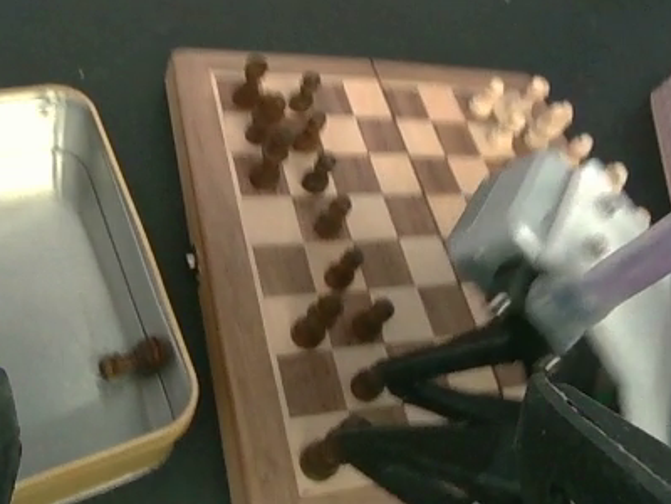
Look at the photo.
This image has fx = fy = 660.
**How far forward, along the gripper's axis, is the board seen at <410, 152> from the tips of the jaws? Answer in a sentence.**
In the gripper's forward direction, the gap from the tips to the board seen at <410, 152> measures 0.322 meters.

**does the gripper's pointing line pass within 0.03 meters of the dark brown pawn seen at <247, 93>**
no

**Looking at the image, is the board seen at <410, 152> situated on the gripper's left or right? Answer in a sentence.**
To bring the tool in line with the board seen at <410, 152>, nudge it right.

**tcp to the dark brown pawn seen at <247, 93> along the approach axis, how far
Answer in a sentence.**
The fingertips would draw level with the dark brown pawn seen at <247, 93> after a forward move of 0.313 meters.

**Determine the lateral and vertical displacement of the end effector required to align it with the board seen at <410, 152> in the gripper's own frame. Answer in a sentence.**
To line the gripper up with the board seen at <410, 152> in its own frame, it should move 0.087 meters right and 0.091 meters down.

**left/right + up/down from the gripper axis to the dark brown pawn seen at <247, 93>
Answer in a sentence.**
The sideways and vertical offset from the gripper's axis to the dark brown pawn seen at <247, 93> is 0.017 meters left and 0.049 meters down.

